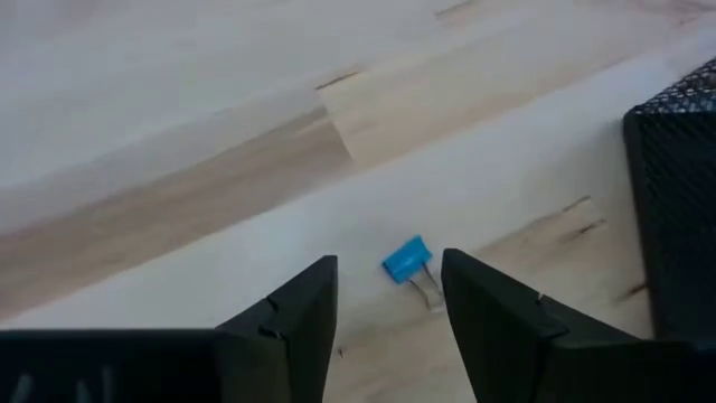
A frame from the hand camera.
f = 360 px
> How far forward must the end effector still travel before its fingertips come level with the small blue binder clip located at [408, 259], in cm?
1.5 cm
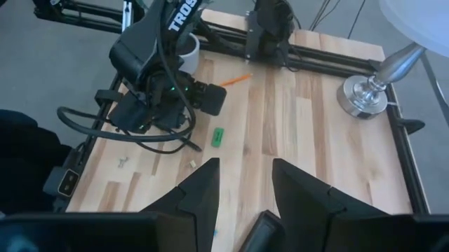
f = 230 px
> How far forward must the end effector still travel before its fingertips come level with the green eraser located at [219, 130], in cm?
40.3 cm
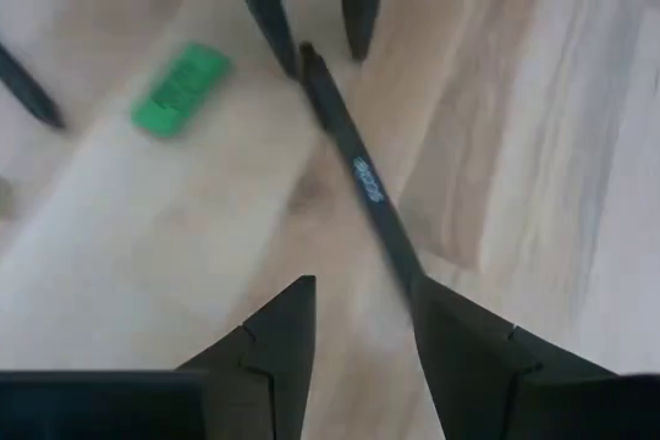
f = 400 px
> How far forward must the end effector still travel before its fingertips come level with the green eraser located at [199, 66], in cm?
9.5 cm
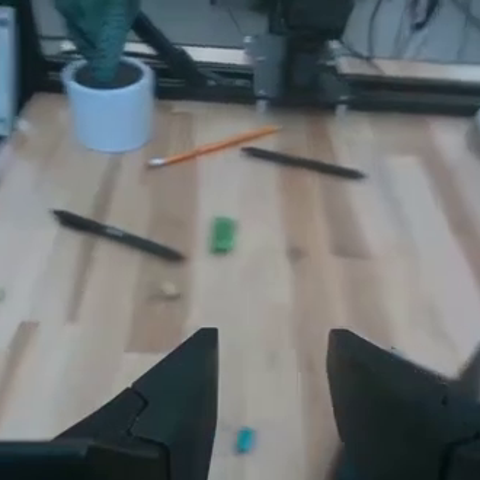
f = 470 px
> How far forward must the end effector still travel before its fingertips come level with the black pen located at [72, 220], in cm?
34.4 cm
